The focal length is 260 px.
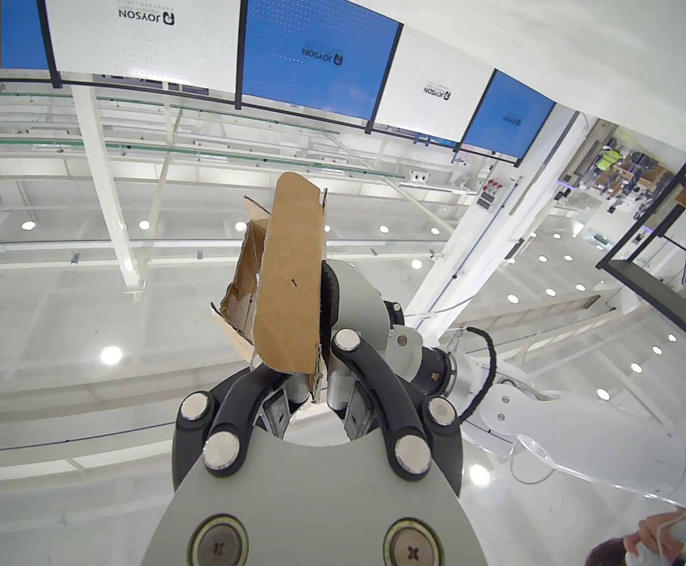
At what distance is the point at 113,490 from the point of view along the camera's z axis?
254.5 centimetres

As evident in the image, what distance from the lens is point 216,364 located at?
10.721 ft

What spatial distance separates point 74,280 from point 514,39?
4.800 metres

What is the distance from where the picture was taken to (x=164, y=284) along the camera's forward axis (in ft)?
12.010

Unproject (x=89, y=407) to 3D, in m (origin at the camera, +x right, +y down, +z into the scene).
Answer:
(-2.786, 1.605, 2.873)

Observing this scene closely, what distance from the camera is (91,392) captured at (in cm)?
288.8

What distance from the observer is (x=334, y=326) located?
0.101 m

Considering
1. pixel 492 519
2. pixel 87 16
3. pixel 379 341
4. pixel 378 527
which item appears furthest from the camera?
pixel 492 519

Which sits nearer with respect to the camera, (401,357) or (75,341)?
(401,357)

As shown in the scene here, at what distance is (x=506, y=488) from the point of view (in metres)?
2.831

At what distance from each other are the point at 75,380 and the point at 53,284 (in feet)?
4.464

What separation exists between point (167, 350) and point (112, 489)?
152.6 cm

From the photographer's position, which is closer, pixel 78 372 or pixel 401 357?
pixel 401 357

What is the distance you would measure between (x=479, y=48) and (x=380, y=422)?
1.435 feet

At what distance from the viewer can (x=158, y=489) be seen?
2631 mm

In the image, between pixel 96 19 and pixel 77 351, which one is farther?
pixel 77 351

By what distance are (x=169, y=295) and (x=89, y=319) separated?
942mm

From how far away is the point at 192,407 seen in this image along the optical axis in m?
0.073

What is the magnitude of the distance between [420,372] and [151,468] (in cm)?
382.4

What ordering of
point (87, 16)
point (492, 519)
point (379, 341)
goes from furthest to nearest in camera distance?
point (492, 519) > point (87, 16) > point (379, 341)

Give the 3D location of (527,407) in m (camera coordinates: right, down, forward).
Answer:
(0.209, 0.144, 0.255)

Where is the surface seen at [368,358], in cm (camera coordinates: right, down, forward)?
(1.2, 2.8, 8.2)

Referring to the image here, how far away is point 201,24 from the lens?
1.718 metres
